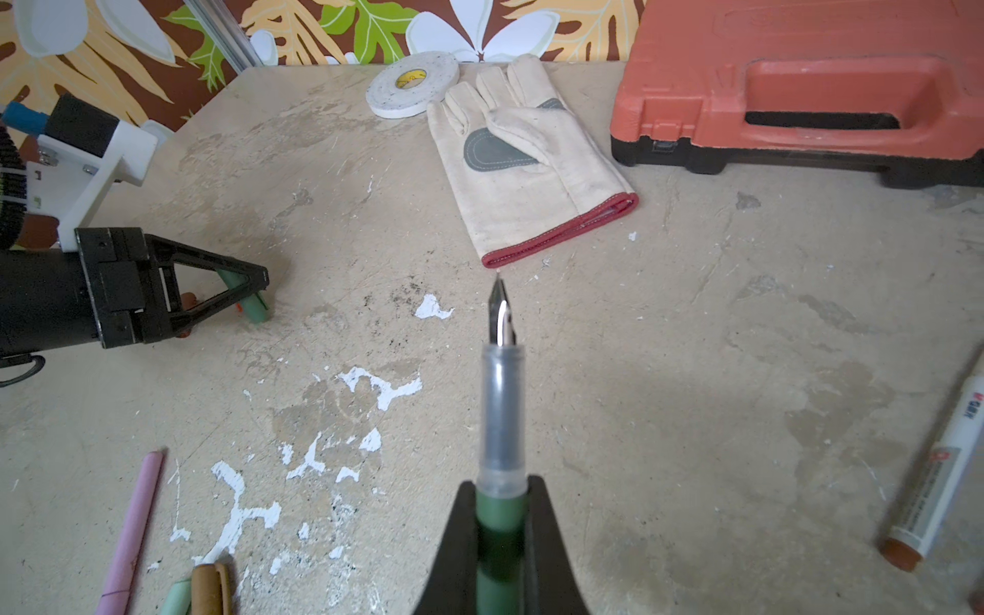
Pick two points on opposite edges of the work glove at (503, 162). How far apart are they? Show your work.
Real size: about 12.7 cm
Edges: (450, 184), (585, 129)
Size in pixels = sqrt((585 - 450)^2 + (184 - 129)^2) = 146 px
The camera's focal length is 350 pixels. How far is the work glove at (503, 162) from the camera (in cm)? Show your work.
Distance = focal length * real size / size in pixels = 350 * 12.7 / 146 = 30.4 cm
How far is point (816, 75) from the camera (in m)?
0.227
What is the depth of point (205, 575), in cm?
20.0
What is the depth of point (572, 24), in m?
0.402
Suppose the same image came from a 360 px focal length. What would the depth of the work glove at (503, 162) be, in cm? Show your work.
Distance = focal length * real size / size in pixels = 360 * 12.7 / 146 = 31.3 cm
